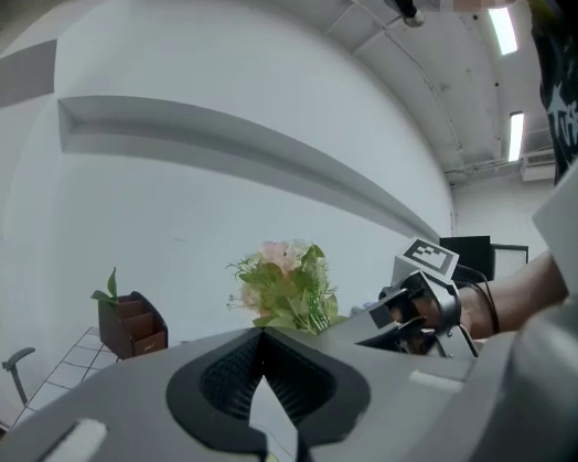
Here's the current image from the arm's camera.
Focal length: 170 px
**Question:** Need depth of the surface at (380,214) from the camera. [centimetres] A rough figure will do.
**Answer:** 125

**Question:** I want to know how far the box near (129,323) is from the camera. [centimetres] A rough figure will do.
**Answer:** 21

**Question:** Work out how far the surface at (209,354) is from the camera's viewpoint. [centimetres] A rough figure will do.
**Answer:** 6

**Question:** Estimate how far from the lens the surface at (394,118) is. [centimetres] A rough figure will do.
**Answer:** 147

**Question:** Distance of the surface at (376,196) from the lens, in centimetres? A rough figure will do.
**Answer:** 113

